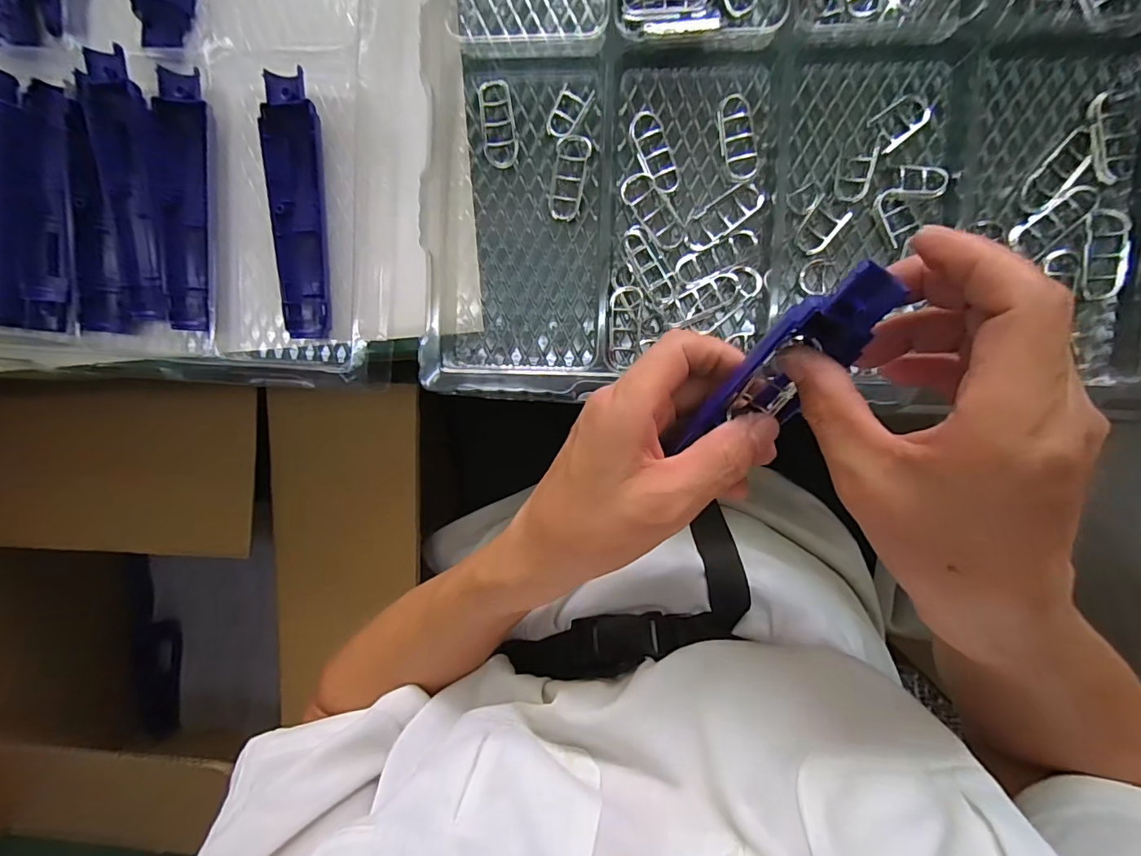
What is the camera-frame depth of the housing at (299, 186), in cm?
34.2
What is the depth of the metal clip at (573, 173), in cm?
32.8
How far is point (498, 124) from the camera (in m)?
0.326
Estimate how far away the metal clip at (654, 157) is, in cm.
32.2
